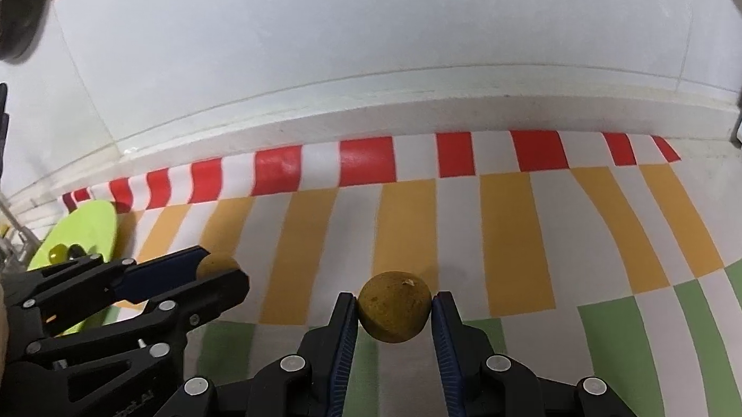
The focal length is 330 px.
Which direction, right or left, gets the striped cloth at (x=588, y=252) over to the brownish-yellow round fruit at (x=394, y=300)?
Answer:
left
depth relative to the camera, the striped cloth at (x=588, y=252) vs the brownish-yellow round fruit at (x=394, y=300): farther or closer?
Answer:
farther
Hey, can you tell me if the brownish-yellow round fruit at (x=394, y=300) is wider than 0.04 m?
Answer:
No
